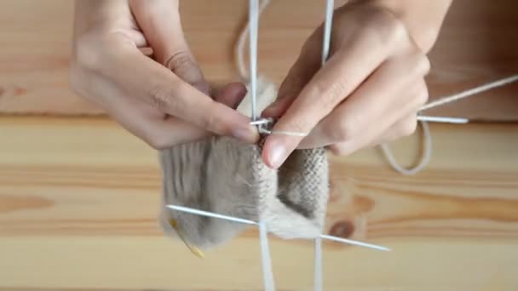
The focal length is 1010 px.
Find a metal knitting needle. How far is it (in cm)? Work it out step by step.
Position in the image: (256, 223)
Opposite edges: (165, 206), (390, 250)
Apparent span = √((390 - 165)² + (250 - 206)²) = 229 px
True span ≈ 16.0 cm
Depth = focal length × true span / apparent span = 1010 × 16.0 / 229 = 70.6 cm
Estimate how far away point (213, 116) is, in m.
0.674
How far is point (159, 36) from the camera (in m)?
0.762
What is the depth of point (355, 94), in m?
0.693
